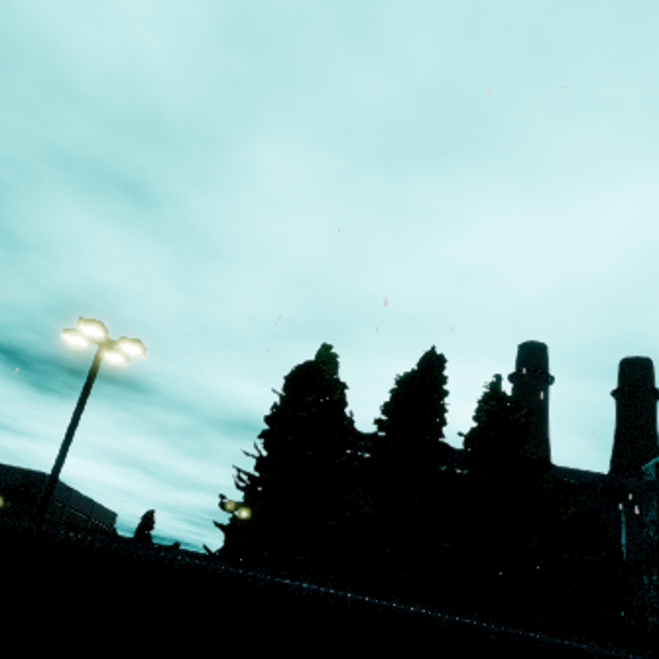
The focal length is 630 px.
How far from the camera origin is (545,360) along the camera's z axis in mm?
49746

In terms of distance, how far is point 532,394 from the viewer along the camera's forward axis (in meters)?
48.1

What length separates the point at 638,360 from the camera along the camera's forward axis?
49.1 metres

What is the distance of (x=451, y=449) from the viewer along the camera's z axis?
21687 mm
